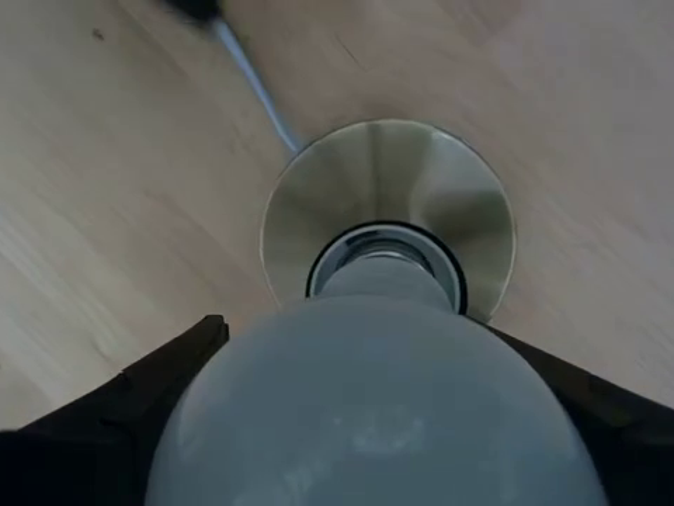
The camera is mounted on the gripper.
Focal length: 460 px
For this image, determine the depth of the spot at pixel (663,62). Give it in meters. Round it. 0.16 meters
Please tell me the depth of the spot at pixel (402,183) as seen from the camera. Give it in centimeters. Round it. 17 centimeters
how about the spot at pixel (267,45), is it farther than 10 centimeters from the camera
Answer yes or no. yes
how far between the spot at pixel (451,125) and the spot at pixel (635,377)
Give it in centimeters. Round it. 12 centimeters
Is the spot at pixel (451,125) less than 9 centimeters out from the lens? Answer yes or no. no
